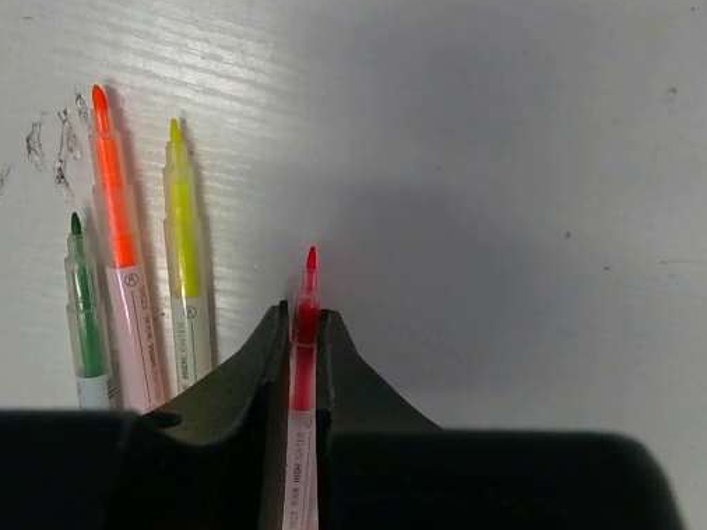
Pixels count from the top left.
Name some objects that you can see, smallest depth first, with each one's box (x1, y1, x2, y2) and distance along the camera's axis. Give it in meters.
1. green highlighter: [64, 213, 115, 410]; 0.151 m
2. yellow highlighter: [162, 119, 214, 392]; 0.155 m
3. orange highlighter: [92, 85, 166, 413]; 0.157 m

